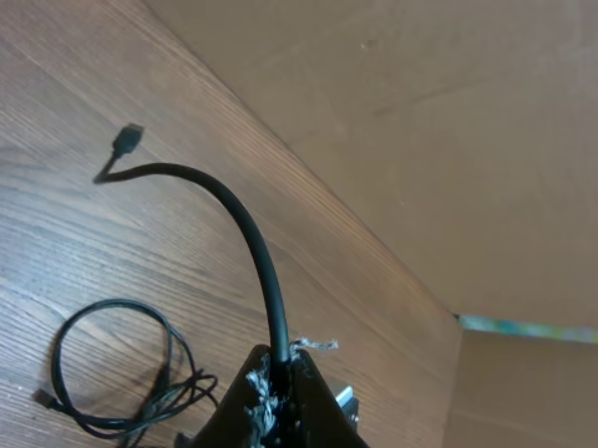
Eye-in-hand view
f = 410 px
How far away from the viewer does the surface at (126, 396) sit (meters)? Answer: 0.466
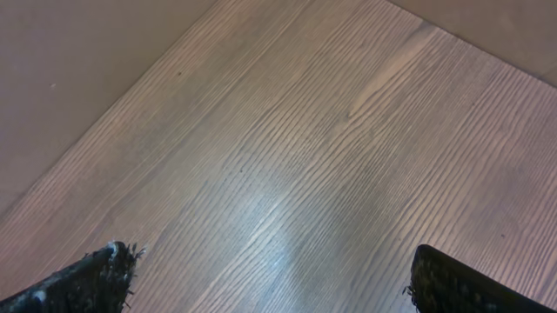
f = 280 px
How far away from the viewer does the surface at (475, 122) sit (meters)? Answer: 0.482
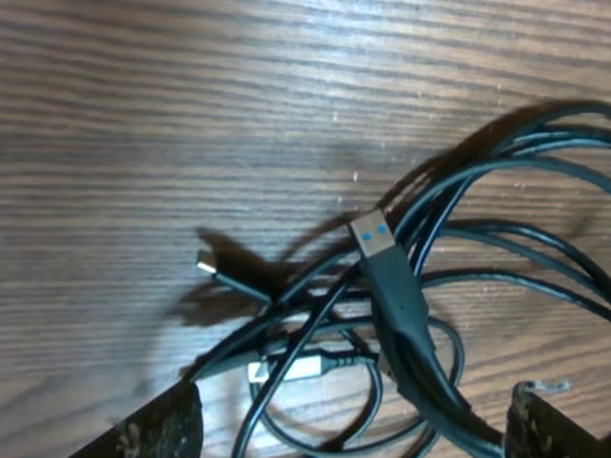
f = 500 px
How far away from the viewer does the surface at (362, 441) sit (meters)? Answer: 0.234
